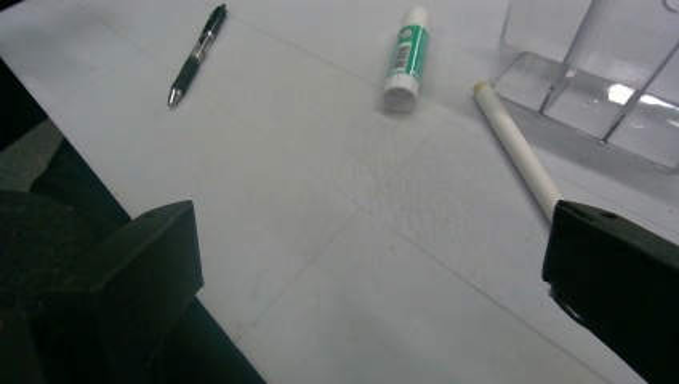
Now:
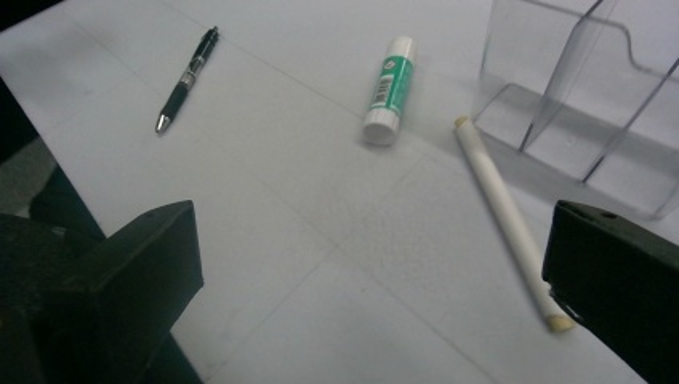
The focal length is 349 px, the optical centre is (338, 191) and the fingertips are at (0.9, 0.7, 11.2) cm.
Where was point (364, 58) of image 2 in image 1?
[377, 31]
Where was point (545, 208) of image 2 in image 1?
[568, 166]
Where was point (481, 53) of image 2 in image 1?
[500, 23]
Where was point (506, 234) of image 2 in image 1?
[533, 189]
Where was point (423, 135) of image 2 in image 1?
[442, 101]
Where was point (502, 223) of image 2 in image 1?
[528, 179]
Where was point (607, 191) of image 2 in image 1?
[628, 148]
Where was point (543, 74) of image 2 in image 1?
[560, 43]
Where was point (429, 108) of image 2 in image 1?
[446, 76]
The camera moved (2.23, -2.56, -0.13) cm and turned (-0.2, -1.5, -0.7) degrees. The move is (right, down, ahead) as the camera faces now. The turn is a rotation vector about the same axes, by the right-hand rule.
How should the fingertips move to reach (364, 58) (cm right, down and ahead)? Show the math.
Same point in image 1: (377, 31)
Lens distortion: small
Without the rotation = (377, 31) rotated by (0.2, 1.5, 0.7) degrees = (388, 30)
Shift in y = 30 - 58 = -28 px
Pixels from centre = 30 - 191 = -161 px
Depth = (focal length × move down - pixels from centre × move ahead) / shift = (349 × (-2.56) - (-161) × (-0.13)) / (-28) = (-893.44 - 20.93) / (-28) = -914.37 / (-28) = 32.7 cm
Right of the camera = (x - centre x) × depth / focal length = (364 - 338) × 32.7 / 349 = 2.4 cm
Down from the camera = (y - centre y) × depth / focal length = (58 - 191) × 32.7 / 349 = -12.5 cm
Offset = (right, down, depth) - fingertips = (2.4, -12.5, 32.7) - (0.9, 0.7, 11.2) = (1.5, -13.2, 21.5) cm
Between the fingers? no
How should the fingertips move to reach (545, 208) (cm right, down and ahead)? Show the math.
Same point in image 1: (568, 166)
Lens distortion: small
Without the rotation = (568, 166) rotated by (0.2, 1.5, 0.7) degrees = (582, 167)
Shift in y = 167 - 208 = -41 px
Pixels from centre = 167 - 191 = -24 px
Depth = (focal length × move down - pixels from centre × move ahead) / shift = (349 × (-2.56) - (-24) × (-0.13)) / (-41) = (-893.44 - 3.12) / (-41) = -896.56 / (-41) = 21.9 cm
Right of the camera = (x - centre x) × depth / focal length = (545 - 338) × 21.9 / 349 = 13.0 cm
Down from the camera = (y - centre y) × depth / focal length = (208 - 191) × 21.9 / 349 = 1.1 cm
Offset = (right, down, depth) - fingertips = (13.0, 1.1, 21.9) - (0.9, 0.7, 11.2) = (12.1, 0.4, 10.7) cm
Between the fingers? no
